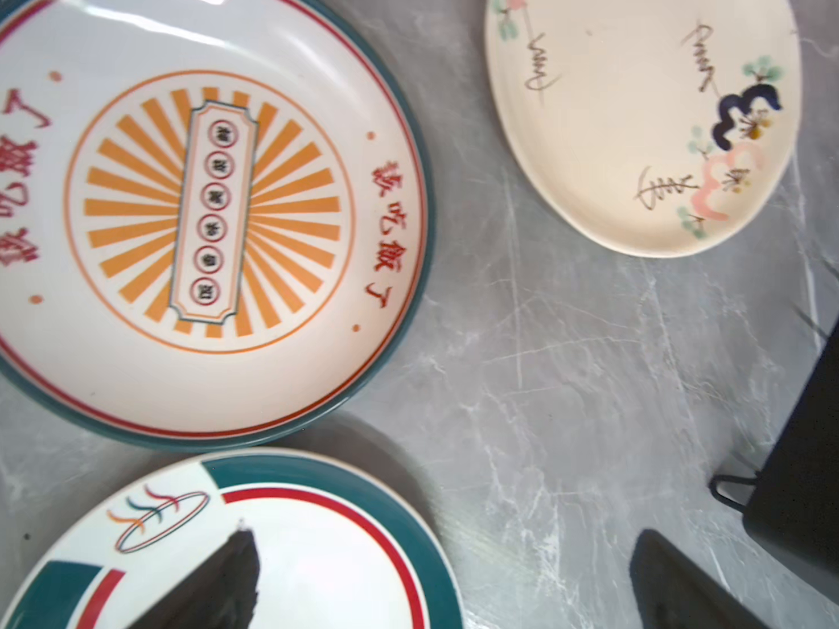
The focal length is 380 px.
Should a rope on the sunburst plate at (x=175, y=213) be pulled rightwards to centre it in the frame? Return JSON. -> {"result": "yes"}
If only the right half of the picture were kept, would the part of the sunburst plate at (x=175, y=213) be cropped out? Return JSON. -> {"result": "yes"}
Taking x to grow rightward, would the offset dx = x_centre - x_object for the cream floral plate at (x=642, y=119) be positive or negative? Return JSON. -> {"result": "negative"}
